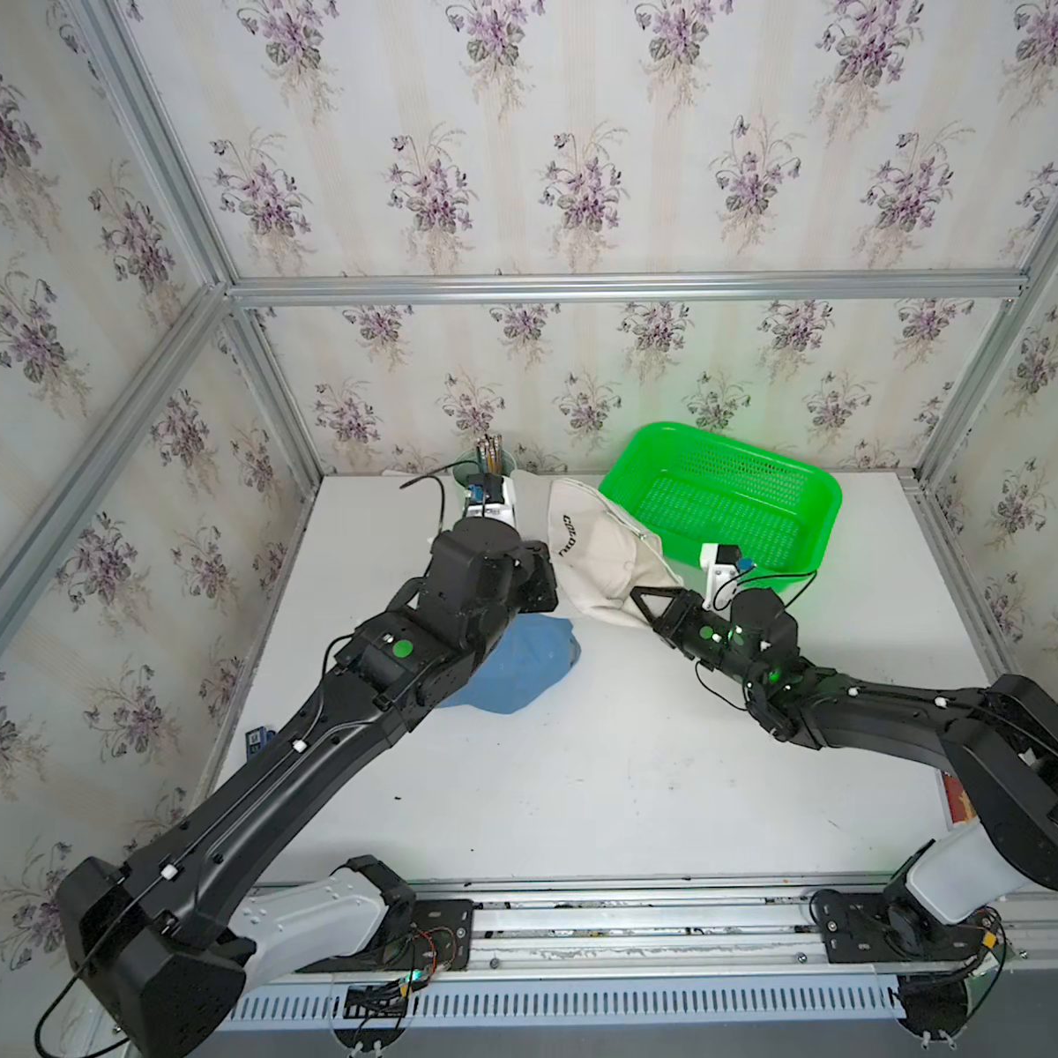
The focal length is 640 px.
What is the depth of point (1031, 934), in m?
0.751
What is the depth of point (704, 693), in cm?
76.6
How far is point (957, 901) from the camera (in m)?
0.600
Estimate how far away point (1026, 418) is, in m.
1.022
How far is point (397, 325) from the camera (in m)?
1.040
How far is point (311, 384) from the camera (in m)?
1.115
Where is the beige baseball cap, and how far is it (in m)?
(600, 555), 0.860 m
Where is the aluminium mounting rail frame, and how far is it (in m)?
(755, 951), 0.737 m
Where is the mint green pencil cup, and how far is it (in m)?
(477, 485), 0.604 m
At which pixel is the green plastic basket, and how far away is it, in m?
(778, 517), 1.159 m
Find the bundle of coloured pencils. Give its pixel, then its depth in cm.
(489, 449), 102.2 cm
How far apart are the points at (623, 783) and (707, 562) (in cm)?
32.1
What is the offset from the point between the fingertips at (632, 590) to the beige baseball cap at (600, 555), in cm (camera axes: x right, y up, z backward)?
-4.1, 4.4, -2.2
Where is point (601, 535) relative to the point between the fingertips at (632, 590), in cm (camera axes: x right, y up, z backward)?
-4.0, 7.1, -2.6
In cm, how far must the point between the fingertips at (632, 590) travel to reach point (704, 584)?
10.2
